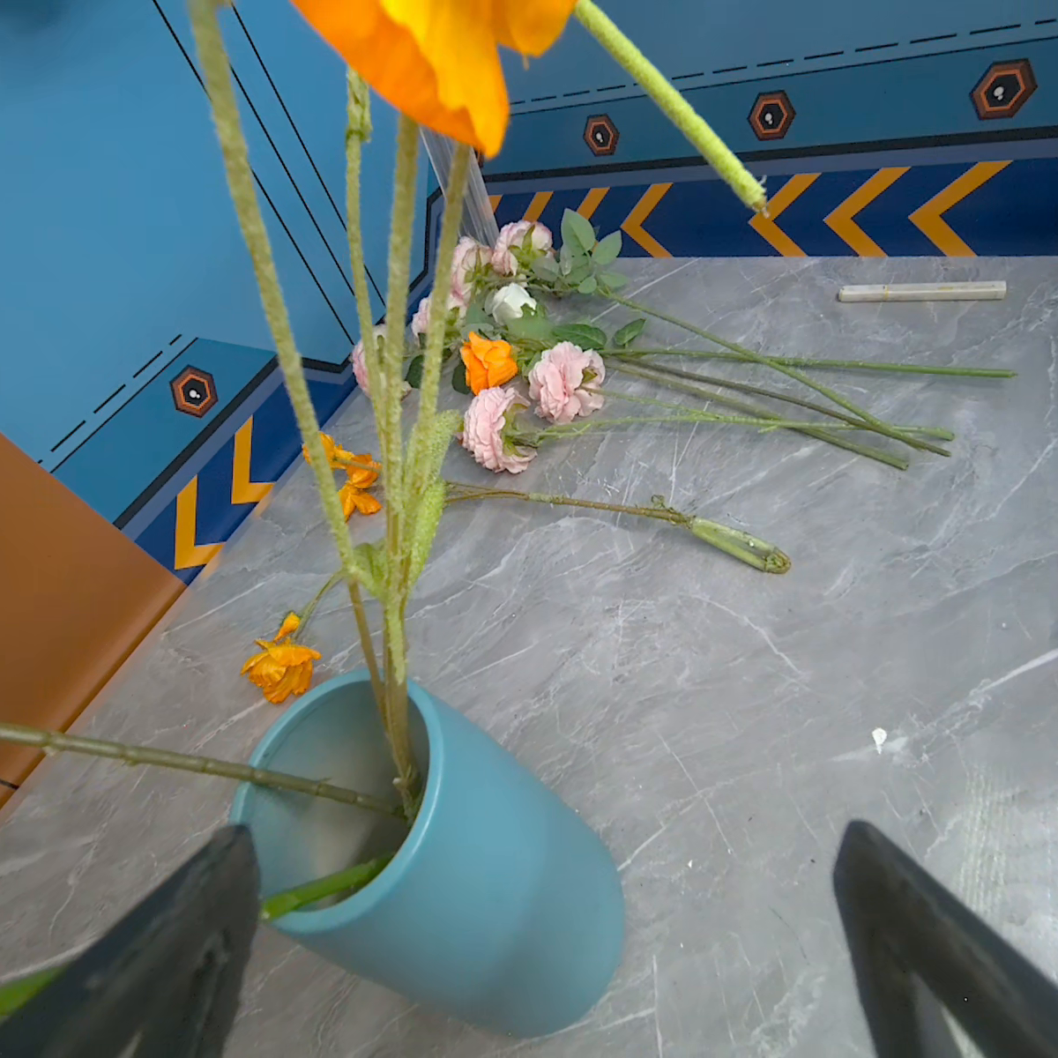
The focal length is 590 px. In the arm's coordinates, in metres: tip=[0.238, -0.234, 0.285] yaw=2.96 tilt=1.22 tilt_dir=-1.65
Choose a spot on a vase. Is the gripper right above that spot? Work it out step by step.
Vase: at (484, 927)
Spot straight below the gripper: (695, 1014)
Offset right in the image ≈ -0.051 m
Offset up in the image ≈ 0.011 m
Image right, in the arm's axes = (cos(yaw), sin(yaw)) = (cos(2.96), sin(2.96)) = (-0.984, 0.181)
Image up, in the arm's axes = (-sin(yaw), cos(yaw)) = (-0.181, -0.984)
Move = offset right × image right + offset up × image up = -0.051 × (-0.984, 0.181) + 0.011 × (-0.181, -0.984) = (0.048, -0.020) m
New position = tip + move = (0.238, -0.234) + (0.048, -0.020) = (0.286, -0.254) m
Length of the move = √(0.048² + (-0.020)²) = 0.052 m
Lined up (within 0.02 m)? 0.052 ≥ 0.02, so no
